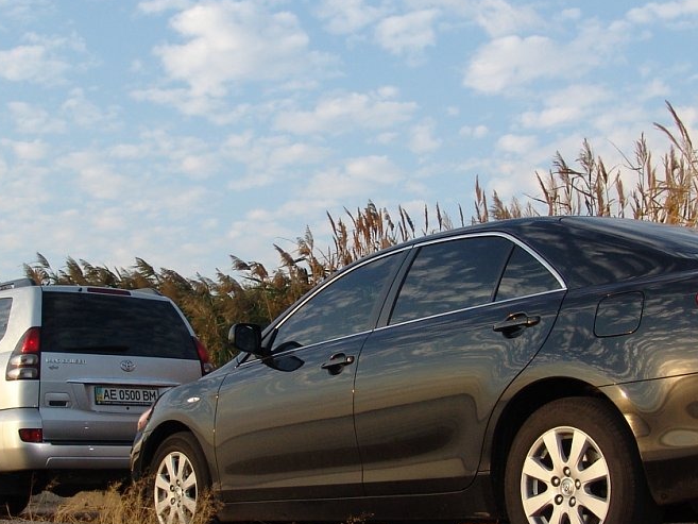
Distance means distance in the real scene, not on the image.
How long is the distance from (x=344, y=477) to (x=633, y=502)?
1.65 m

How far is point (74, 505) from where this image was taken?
25.7 feet

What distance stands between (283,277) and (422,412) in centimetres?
766

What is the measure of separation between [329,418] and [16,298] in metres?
4.07

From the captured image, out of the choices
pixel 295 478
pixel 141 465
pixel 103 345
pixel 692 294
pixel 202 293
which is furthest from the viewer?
pixel 202 293

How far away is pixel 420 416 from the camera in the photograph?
16.9 feet

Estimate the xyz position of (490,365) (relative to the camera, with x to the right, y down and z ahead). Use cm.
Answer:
(57, 42, 488)

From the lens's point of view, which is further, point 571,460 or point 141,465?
point 141,465

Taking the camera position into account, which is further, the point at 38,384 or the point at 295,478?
the point at 38,384

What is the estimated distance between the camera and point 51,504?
429 inches

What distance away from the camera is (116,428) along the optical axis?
8611 mm

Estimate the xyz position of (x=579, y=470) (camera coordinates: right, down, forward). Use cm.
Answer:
(86, 78, 451)

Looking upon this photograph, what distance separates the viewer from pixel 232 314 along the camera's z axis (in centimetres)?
1311

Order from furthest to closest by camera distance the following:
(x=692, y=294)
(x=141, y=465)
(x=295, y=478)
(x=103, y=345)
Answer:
(x=103, y=345) → (x=141, y=465) → (x=295, y=478) → (x=692, y=294)

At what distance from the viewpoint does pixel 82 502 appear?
25.4 feet

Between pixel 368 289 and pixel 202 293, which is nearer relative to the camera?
pixel 368 289

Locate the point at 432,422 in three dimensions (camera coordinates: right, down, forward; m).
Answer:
(0.35, 0.68, 5.09)

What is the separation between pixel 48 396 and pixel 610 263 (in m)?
4.90

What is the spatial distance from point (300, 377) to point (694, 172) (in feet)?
15.0

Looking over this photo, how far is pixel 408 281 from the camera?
5.85 metres

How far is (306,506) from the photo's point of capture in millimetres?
5859

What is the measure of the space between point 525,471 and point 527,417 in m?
0.23

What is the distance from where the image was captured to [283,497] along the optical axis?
235 inches
